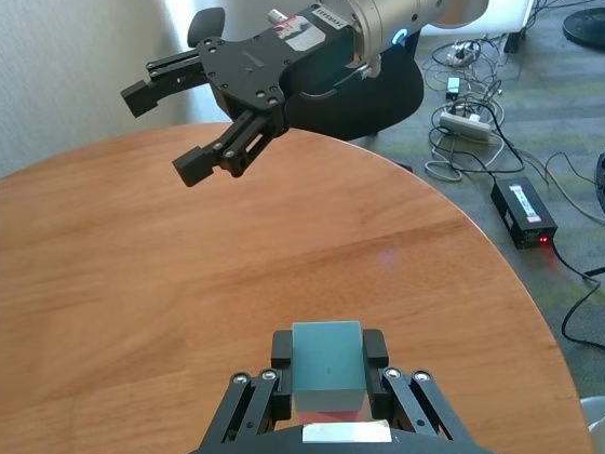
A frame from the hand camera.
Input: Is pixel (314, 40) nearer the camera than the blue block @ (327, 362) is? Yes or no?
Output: No
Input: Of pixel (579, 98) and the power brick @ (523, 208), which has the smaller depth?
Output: The power brick @ (523, 208)
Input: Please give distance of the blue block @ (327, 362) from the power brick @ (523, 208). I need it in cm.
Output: About 128.0 cm
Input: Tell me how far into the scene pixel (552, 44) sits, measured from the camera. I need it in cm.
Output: About 204.4 cm
